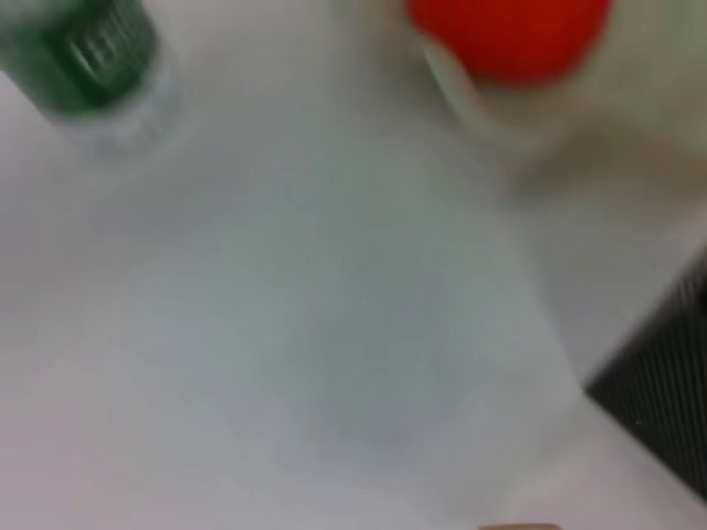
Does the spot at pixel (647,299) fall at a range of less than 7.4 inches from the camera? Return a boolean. False
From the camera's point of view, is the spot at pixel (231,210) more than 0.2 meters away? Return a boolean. True
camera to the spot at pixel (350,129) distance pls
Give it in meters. 0.286 meters
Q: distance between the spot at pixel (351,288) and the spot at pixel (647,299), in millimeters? 113 millimeters
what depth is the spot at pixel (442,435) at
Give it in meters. 0.246 meters
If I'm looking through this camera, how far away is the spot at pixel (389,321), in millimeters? 260 millimeters
